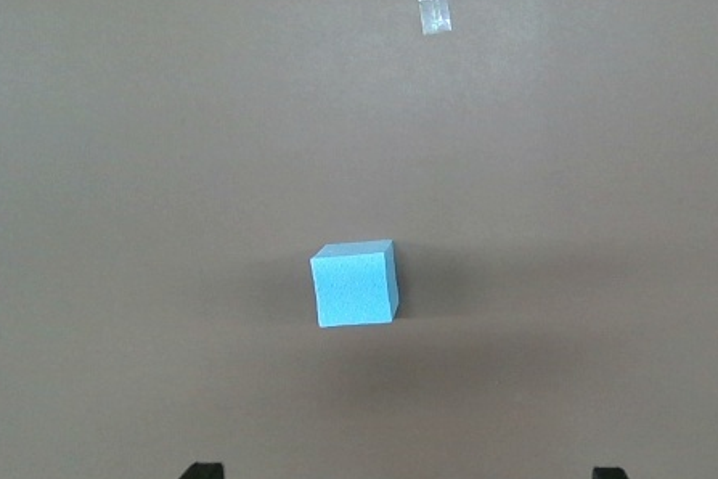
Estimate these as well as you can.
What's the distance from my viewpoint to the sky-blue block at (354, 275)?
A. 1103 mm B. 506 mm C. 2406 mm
B
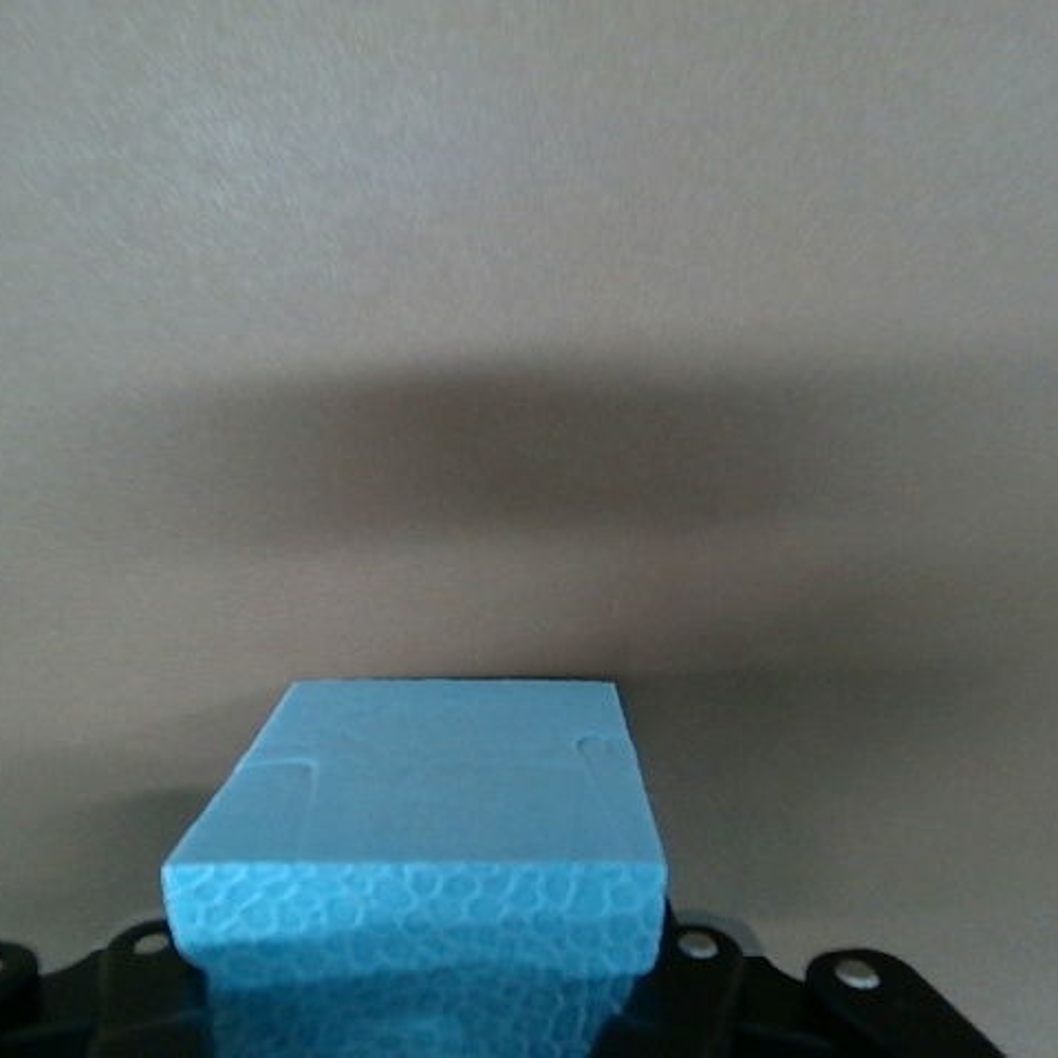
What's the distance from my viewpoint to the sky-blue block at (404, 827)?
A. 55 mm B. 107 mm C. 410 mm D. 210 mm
B
